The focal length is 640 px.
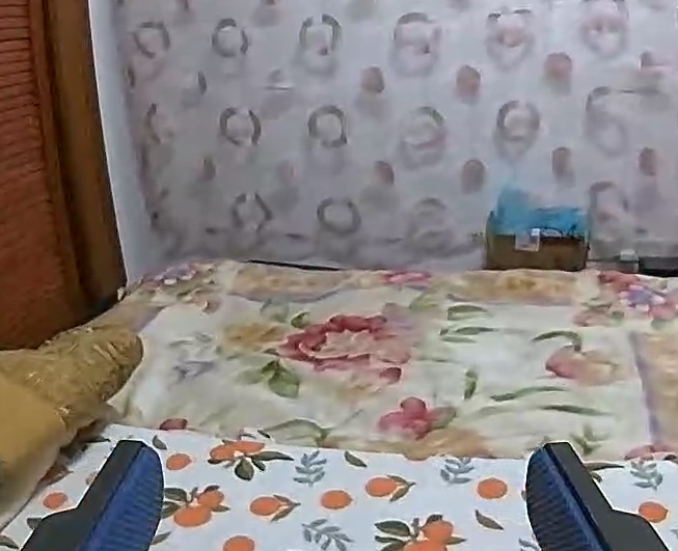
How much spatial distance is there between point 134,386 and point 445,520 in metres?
0.833

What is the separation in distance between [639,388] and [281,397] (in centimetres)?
60.5

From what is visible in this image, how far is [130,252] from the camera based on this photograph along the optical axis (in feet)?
7.924

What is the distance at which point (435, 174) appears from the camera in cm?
211.8

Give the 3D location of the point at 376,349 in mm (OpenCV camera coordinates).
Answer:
(71, 140, 1210)

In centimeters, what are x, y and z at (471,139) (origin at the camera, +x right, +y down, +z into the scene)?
(43.7, -44.9, 205.4)

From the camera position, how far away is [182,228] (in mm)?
2373

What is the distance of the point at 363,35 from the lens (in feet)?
6.585

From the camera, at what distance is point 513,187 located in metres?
2.073

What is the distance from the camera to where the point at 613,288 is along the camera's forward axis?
1.356 meters

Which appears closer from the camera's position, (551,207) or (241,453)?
(241,453)

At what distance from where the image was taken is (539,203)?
2.067 metres

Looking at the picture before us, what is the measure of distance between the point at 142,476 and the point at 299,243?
2188 mm

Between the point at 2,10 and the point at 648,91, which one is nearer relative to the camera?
the point at 2,10

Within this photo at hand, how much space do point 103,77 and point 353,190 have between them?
100.5 centimetres

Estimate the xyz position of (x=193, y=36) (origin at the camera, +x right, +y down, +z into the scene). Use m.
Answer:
(-0.511, -0.840, 2.108)

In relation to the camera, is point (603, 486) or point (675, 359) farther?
point (675, 359)

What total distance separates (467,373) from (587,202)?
1.175 metres

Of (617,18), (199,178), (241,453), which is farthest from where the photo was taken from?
(199,178)

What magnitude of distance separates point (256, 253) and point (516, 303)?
1.209 meters

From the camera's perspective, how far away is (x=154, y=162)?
90.64 inches

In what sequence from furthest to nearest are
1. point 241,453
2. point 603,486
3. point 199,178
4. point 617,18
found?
point 199,178, point 617,18, point 241,453, point 603,486

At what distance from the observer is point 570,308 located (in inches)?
51.23
